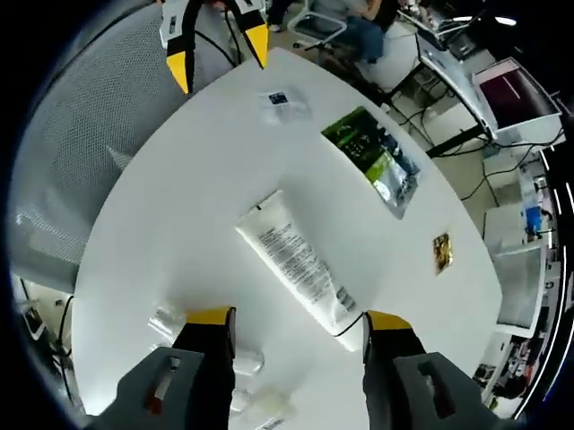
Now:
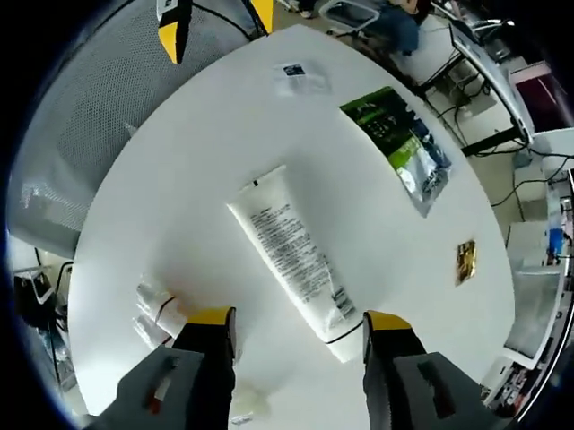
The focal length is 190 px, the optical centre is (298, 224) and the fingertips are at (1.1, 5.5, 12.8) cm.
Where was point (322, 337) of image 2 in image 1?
[331, 331]
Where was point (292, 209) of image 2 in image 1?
[294, 227]
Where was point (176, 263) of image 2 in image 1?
[188, 288]
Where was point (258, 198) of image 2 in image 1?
[263, 220]
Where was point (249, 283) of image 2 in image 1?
[262, 294]
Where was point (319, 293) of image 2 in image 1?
[325, 294]
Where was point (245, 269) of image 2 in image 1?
[256, 283]
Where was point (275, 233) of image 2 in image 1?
[282, 249]
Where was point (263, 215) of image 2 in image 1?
[269, 235]
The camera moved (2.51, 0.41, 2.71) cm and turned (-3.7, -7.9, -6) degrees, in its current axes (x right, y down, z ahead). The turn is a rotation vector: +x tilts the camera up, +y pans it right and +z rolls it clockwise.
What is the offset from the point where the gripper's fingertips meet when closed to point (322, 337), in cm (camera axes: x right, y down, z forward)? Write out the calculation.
In image 1: (331, 331)
Lens distortion: large, but it has little effect on this depth
Without the rotation = (331, 331) rotated by (3.7, 7.9, 6) degrees = (346, 322)
Shift in x = 346 − 322 = 24 px
Pixels from centre = 346 − 298 = 48 px
Depth = (focal length × move right − pixels from centre × move ahead) / shift = (190 × 2.51 − 48 × 2.71) / 24 = (476.9 − 130.08) / 24 = 346.82 / 24 = 14.5 cm
Right of the camera ≈ 2.1 cm
Down from the camera ≈ 9.9 cm
From the fingertips = (right, down, depth) − fingertips = (2.1, 9.9, 14.5) − (1.1, 5.5, 12.8) = (1.0, 4.4, 1.7) cm
If I closed now, would that point be between the fingertips? no
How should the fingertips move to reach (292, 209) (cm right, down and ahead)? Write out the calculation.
In image 1: (294, 227)
Lens distortion: small
Without the rotation = (294, 227) rotated by (3.7, 7.9, 6) degrees = (321, 216)
Shift in x = 321 − 292 = 29 px
Pixels from centre = 321 − 298 = 23 px
Depth = (focal length × move right − pixels from centre × move ahead) / shift = (190 × 2.51 − 23 × 2.71) / 29 = (476.9 − 62.33) / 29 = 414.57 / 29 = 14.3 cm
Right of the camera = (x − centre x) × depth / focal length = (292 − 298) × 14.3 / 190 = -0.5 cm
Down from the camera = (y − centre y) × depth / focal length = (209 − 224) × 14.3 / 190 = -1.1 cm
From the fingertips = (right, down, depth) − fingertips = (-0.5, -1.1, 14.3) − (1.1, 5.5, 12.8) = (-1.6, -6.6, 1.5) cm
If I closed now, would that point be between the fingertips? no
